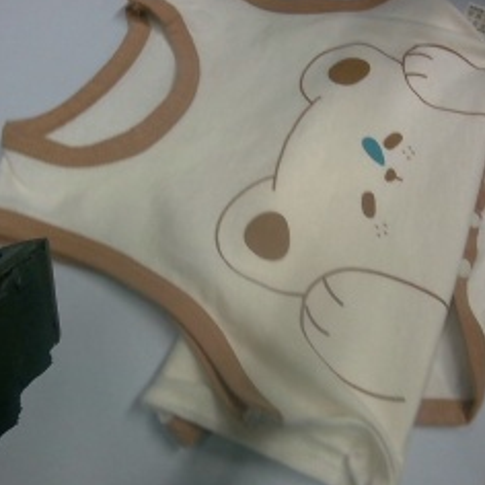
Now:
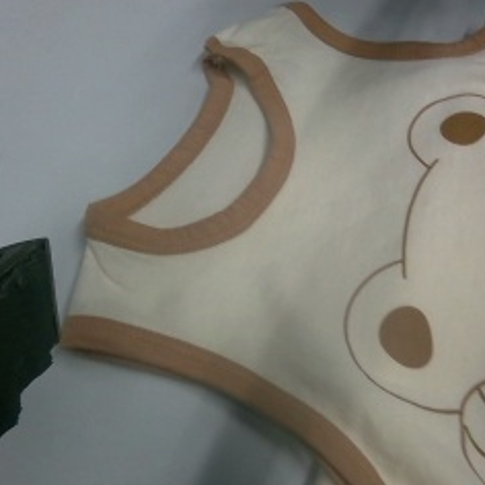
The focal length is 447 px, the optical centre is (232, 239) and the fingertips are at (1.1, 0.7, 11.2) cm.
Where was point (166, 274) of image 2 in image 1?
[70, 182]
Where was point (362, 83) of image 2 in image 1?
[267, 32]
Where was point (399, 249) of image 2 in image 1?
[273, 168]
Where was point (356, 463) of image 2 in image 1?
[209, 331]
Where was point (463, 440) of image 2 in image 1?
[302, 316]
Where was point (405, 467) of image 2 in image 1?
[249, 335]
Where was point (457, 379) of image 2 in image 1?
[306, 270]
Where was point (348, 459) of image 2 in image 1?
[203, 327]
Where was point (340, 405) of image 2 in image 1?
[201, 286]
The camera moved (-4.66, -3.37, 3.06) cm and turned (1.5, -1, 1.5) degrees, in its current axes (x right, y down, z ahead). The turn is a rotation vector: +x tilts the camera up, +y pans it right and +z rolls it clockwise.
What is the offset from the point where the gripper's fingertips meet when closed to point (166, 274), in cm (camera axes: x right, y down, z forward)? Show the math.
Same point in image 1: (70, 182)
Lens distortion: small
Without the rotation = (70, 182) rotated by (-1.5, 1, -1.5) degrees = (78, 198)
Disparity in x = 78 - 166 = -88 px
Pixels from centre = 78 - 232 = -154 px
Depth = (focal length × move right - pixels from centre × move ahead) / disparity = (447 × (-4.66) - (-154) × 3.06) / (-88) = (-2083.02 - (-471.24)) / (-88) = -1611.78 / (-88) = 18.3 cm
Right of the camera = (x - centre x) × depth / focal length = (166 - 232) × 18.3 / 447 = -2.7 cm
Down from the camera = (y - centre y) × depth / focal length = (274 - 239) × 18.3 / 447 = 1.4 cm
Offset = (right, down, depth) - fingertips = (-2.7, 1.4, 18.3) - (1.1, 0.7, 11.2) = (-3.8, 0.7, 7.1) cm
Between the fingers? no
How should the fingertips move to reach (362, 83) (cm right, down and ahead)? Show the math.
Same point in image 1: (267, 32)
Lens distortion: small
Without the rotation = (267, 32) rotated by (-1.5, 1, -1.5) degrees = (269, 45)
Disparity in x = 269 - 362 = -93 px
Pixels from centre = 269 - 232 = 37 px
Depth = (focal length × move right - pixels from centre × move ahead) / disparity = (447 × (-4.66) - 37 × 3.06) / (-93) = (-2083.02 - 113.22) / (-93) = -2196.24 / (-93) = 23.6 cm
Right of the camera = (x - centre x) × depth / focal length = (362 - 232) × 23.6 / 447 = 6.9 cm
Down from the camera = (y - centre y) × depth / focal length = (83 - 239) × 23.6 / 447 = -8.2 cm
Offset = (right, down, depth) - fingertips = (6.9, -8.2, 23.6) - (1.1, 0.7, 11.2) = (5.8, -8.9, 12.4) cm
Between the fingers? no
